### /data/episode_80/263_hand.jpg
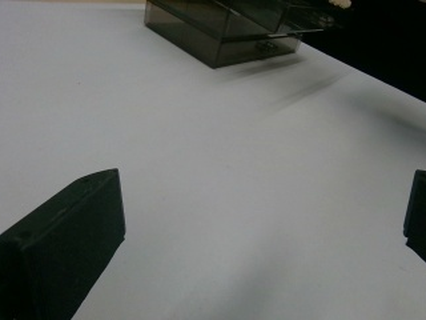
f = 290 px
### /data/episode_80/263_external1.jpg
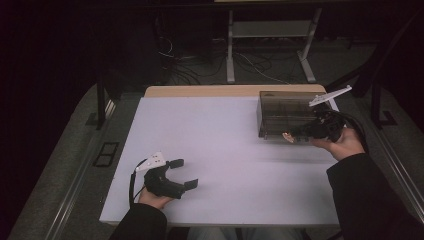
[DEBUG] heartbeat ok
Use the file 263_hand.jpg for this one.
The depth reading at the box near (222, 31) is 32.4 centimetres.
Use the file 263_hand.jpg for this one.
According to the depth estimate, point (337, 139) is 30.6 centimetres from the camera.
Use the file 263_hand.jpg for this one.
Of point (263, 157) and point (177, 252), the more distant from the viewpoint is point (263, 157).
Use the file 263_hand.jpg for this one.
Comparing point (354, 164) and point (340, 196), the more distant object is point (354, 164).
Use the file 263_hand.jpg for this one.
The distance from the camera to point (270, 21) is 29.1 centimetres.
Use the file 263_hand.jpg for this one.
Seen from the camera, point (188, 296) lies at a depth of 14.4 centimetres.
